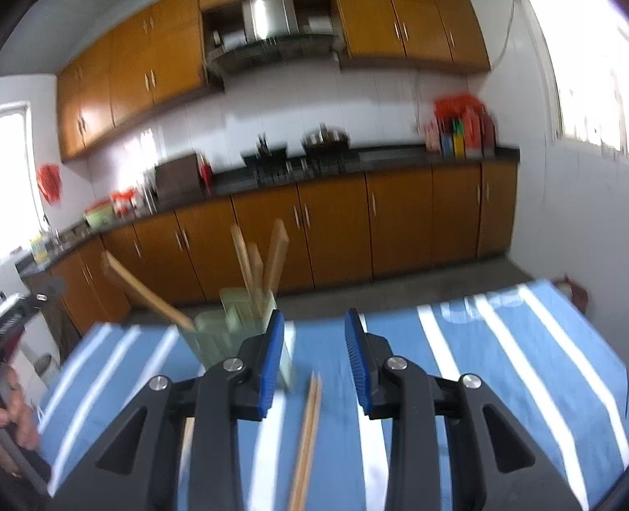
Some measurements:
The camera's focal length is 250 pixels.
**Question:** what is distance between the utensil holder @ 237,332 and the spot at pixel 158,164
**Answer:** 2.1 m

**Question:** The spot at pixel 310,217 vs the utensil holder @ 237,332, which is nearer the lens?
**Answer:** the utensil holder @ 237,332

**Question:** How far do you reckon the stove @ 298,161 is from the spot at pixel 449,334?
**Answer:** 1.4 m

**Question:** If I'm looking through this camera, how far away is the spot at pixel 449,334?
**Answer:** 0.4 m

**Question:** How far into the scene is the stove @ 298,161, counting from the camera?
**Answer:** 1.6 m

**Question:** Distance between the spot at pixel 175,309 and the spot at pixel 163,236 please
**Answer:** 0.6 m

